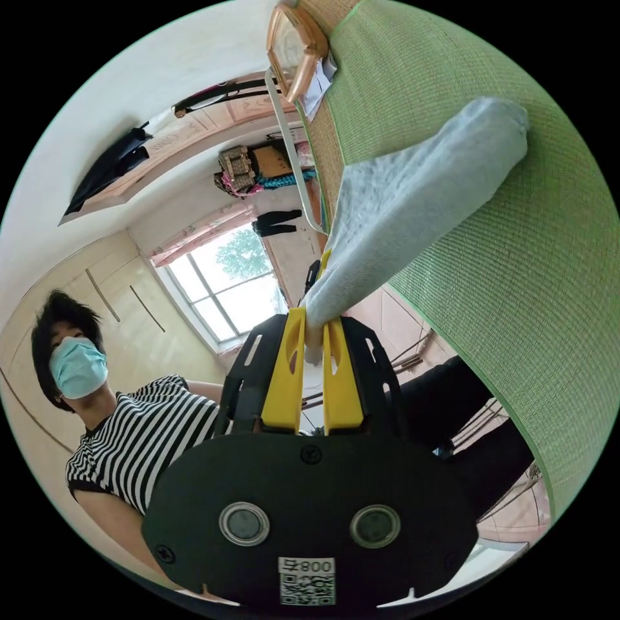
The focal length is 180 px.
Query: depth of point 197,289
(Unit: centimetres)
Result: 319.9 cm
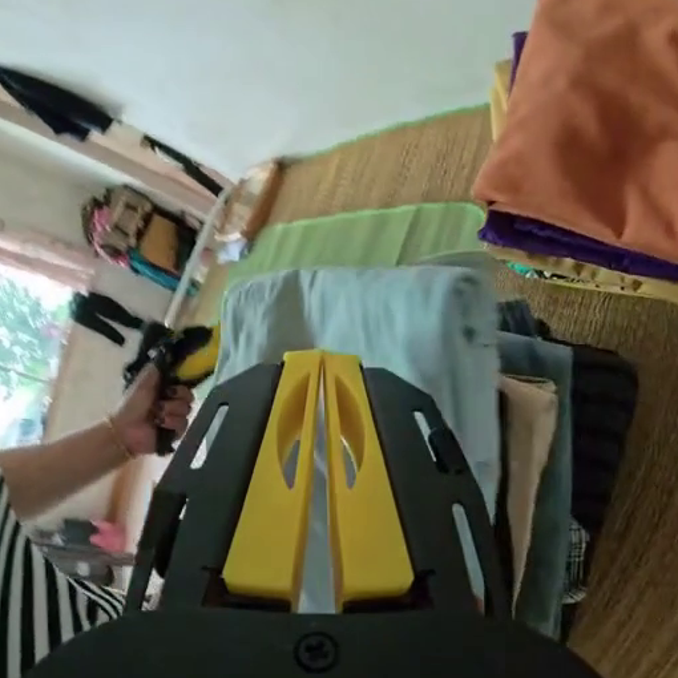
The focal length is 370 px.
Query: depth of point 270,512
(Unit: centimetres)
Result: 6.9 cm
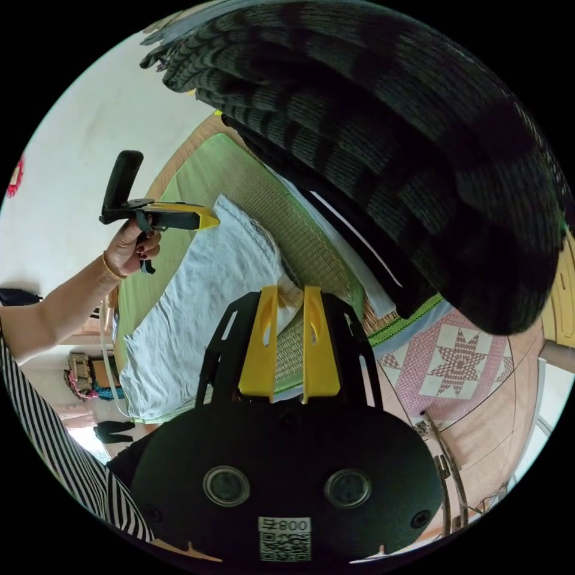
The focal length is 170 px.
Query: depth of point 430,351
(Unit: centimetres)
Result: 58.8 cm
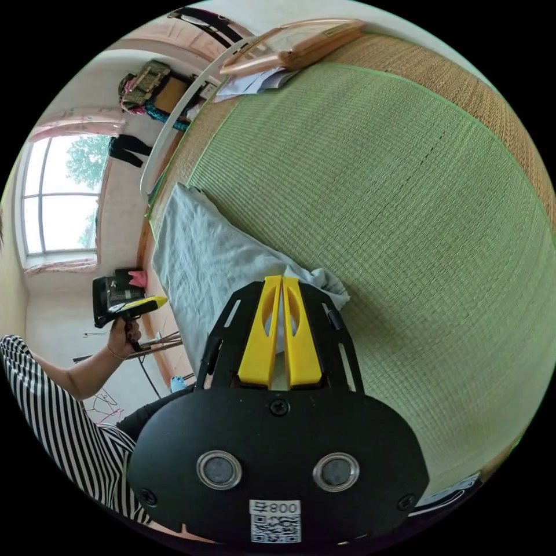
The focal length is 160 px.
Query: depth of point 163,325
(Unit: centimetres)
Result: 218.6 cm
